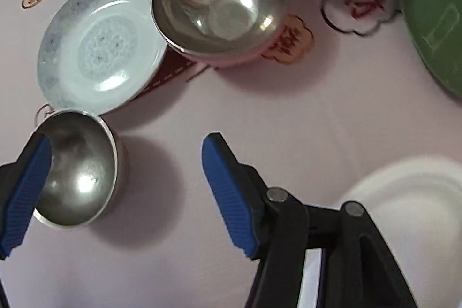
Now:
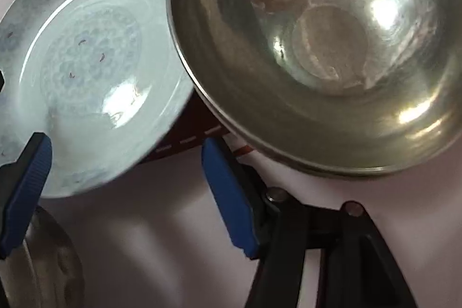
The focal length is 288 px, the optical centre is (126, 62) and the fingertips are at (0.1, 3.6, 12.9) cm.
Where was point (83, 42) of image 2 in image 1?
[103, 39]
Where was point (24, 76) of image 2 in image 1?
[67, 64]
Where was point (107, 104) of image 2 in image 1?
[124, 68]
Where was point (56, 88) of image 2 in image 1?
[91, 66]
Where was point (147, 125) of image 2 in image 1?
[147, 70]
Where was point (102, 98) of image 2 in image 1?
[120, 65]
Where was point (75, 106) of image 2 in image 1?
[105, 73]
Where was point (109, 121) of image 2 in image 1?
[126, 75]
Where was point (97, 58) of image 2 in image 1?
[114, 46]
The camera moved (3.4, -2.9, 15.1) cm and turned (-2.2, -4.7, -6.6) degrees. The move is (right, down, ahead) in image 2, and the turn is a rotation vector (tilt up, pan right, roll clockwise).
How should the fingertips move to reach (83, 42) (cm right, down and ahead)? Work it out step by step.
Same point in image 1: (103, 39)
Lens distortion: small
Without the rotation = (103, 39) rotated by (2.2, 4.7, 6.6) degrees = (130, 27)
Shift in x = 130 - 83 = 47 px
Pixels from centre = 130 - 126 = 4 px
Depth = (focal length * move right - pixels from centre * move ahead) / shift = (288 * 3.4 - 4 * 15.1) / 47 = (979.2 - 60.4) / 47 = 918.8 / 47 = 19.5 cm
Right of the camera = (x - centre x) * depth / focal length = (83 - 126) * 19.5 / 288 = -2.9 cm
Down from the camera = (y - centre y) * depth / focal length = (42 - 62) * 19.5 / 288 = -1.4 cm
Offset = (right, down, depth) - fingertips = (-2.9, -1.4, 19.5) - (0.1, 3.6, 12.9) = (-3.0, -5.0, 6.6) cm
If I closed now, would that point be between the fingertips? no
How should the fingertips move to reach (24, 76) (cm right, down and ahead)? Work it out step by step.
Same point in image 1: (67, 64)
Lens distortion: small
Without the rotation = (67, 64) rotated by (2.2, 4.7, 6.6) degrees = (92, 48)
Shift in x = 92 - 24 = 68 px
Pixels from centre = 92 - 126 = -34 px
Depth = (focal length * move right - pixels from centre * move ahead) / shift = (288 * 3.4 - (-34) * 15.1) / 68 = (979.2 - (-513.4)) / 68 = 1492.6 / 68 = 21.9 cm
Right of the camera: about -8.2 cm
Down from the camera: about 1.2 cm
Offset = (right, down, depth) - fingertips = (-8.2, 1.2, 21.9) - (0.1, 3.6, 12.9) = (-8.3, -2.4, 9.0) cm
If I closed now, would that point be between the fingertips? no
